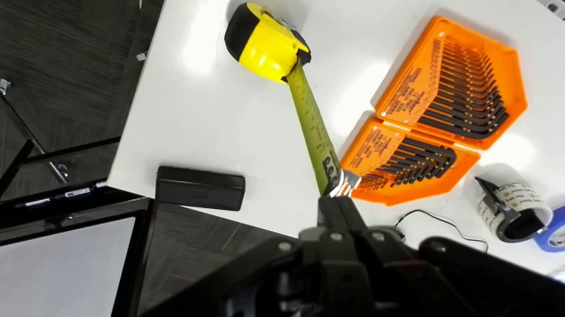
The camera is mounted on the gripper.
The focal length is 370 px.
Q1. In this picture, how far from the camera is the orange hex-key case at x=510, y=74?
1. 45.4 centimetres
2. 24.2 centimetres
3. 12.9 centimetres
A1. 1

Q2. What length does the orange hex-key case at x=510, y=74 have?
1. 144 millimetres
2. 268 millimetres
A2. 2

